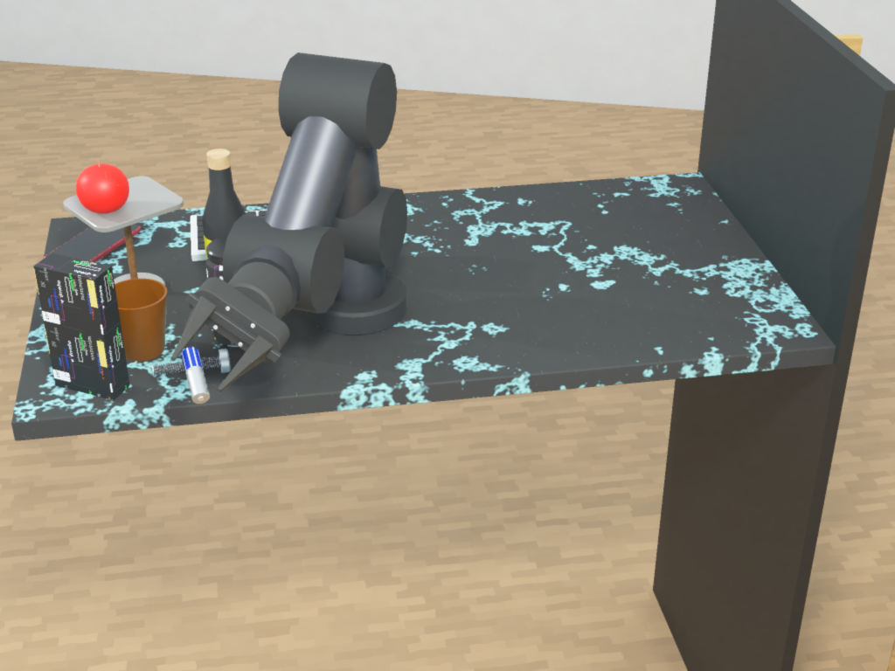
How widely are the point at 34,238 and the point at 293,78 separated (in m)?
2.692

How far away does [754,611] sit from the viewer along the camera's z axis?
2173 mm

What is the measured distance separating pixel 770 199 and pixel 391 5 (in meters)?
3.282

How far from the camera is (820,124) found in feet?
5.803

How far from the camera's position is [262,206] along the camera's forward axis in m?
2.140

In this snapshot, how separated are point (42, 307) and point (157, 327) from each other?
155 millimetres

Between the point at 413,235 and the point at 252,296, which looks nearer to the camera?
the point at 252,296

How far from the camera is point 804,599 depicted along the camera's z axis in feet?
6.587

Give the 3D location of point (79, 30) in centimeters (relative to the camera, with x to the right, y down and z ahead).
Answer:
(-145.7, -121.1, 529.3)

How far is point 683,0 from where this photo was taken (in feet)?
15.695

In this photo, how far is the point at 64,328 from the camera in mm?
1640

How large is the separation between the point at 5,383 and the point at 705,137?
202.1 cm

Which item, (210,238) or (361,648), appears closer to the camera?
(210,238)

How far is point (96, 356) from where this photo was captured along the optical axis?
1.643 m

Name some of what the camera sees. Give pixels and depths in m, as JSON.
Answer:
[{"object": "battery", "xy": [195, 375], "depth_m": 1.404}]

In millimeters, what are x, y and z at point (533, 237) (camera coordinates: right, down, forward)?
(132, -151, 2049)

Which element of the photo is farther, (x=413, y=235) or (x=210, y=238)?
(x=413, y=235)

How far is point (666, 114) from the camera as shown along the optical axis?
4943 millimetres
